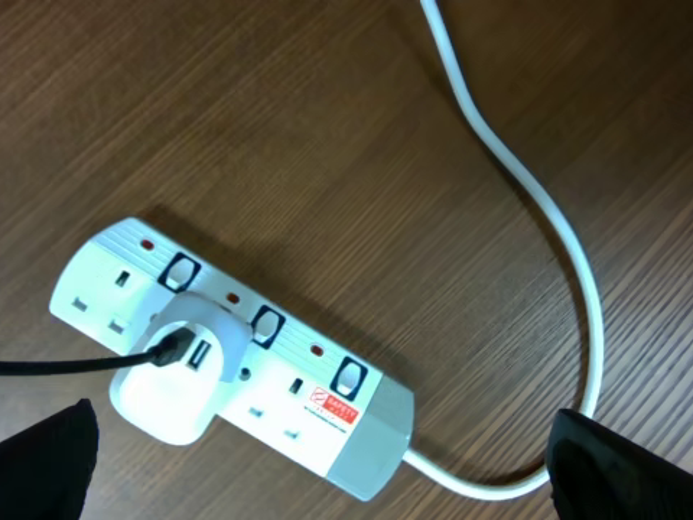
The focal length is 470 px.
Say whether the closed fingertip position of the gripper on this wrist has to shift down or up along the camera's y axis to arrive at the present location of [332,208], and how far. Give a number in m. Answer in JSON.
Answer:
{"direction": "up", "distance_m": 0.065}

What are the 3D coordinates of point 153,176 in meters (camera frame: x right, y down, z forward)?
(-0.112, -0.048, 0.266)

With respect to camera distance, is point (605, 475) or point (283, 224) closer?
point (605, 475)

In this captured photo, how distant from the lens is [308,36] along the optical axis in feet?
0.916

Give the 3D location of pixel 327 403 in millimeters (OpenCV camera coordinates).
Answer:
(-11, 77, 252)

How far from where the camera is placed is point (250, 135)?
0.274 meters

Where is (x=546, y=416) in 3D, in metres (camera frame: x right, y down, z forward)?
(0.123, 0.097, 0.295)

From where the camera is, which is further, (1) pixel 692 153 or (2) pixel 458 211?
(1) pixel 692 153

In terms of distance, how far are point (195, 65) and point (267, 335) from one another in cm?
16.3

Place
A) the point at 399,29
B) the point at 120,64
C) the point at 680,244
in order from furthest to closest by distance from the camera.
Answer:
the point at 680,244
the point at 399,29
the point at 120,64

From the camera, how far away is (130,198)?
10.40 inches

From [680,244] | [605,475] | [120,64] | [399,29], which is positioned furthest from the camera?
[680,244]

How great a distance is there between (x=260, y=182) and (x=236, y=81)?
6.2 cm

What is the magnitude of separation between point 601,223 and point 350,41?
0.633ft

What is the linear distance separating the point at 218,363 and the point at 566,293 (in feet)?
0.706

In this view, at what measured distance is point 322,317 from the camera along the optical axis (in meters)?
0.278

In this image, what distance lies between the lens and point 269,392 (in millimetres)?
248

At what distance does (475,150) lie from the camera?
29.2 centimetres

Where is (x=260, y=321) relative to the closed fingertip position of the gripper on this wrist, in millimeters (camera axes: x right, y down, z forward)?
(-42, -2, 156)

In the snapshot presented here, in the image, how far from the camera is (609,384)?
301mm

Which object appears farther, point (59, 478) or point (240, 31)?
point (240, 31)

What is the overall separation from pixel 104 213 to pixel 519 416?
0.906 ft

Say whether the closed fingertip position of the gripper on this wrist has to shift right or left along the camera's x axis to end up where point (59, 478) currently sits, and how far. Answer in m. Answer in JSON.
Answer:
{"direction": "left", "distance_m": 0.046}

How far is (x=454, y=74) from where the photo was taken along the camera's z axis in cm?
28.5

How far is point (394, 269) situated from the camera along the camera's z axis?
0.931 feet

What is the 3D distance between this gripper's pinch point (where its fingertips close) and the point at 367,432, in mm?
173

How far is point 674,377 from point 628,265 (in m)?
0.078
